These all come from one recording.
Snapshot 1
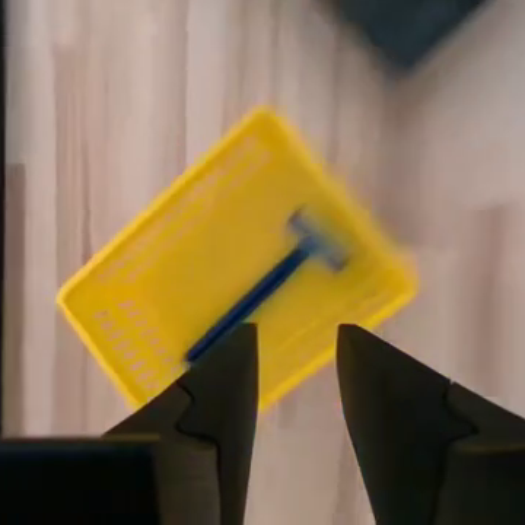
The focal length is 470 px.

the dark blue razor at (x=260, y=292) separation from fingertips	168 mm
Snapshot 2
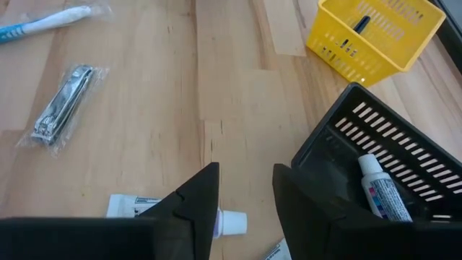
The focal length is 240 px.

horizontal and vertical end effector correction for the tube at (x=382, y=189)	Right 123 mm / down 64 mm
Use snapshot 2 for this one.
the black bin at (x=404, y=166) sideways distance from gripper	Right 156 mm
